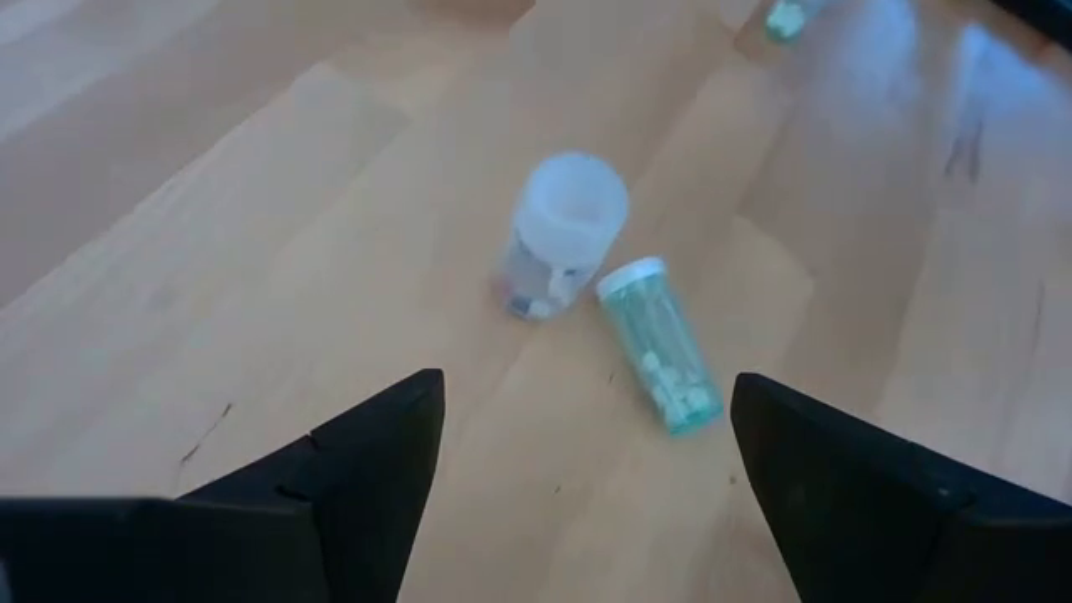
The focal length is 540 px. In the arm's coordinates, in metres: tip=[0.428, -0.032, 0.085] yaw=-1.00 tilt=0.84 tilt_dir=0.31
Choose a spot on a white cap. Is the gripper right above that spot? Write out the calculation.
White cap: at (566, 235)
Going straight down, the gripper lands at: (501, 471)
Offset right in the image ≈ 0.005 m
Offset up in the image ≈ 0.058 m
Image right, in the arm's axes = (cos(yaw), sin(yaw)) = (cos(-1.00), sin(-1.00)) = (0.540, -0.841)
Image up, in the arm's axes = (-sin(yaw), cos(yaw)) = (0.841, 0.540)
Move = offset right × image right + offset up × image up = 0.005 × (0.540, -0.841) + 0.058 × (0.841, 0.540) = (0.051, 0.027) m
Goal = tip + move = (0.428, -0.032) + (0.051, 0.027) = (0.479, -0.005) m
Length of the move = √(0.051² + 0.027²) = 0.058 m
Lined up (within 0.02 m)? 0.058 ≥ 0.02, so no
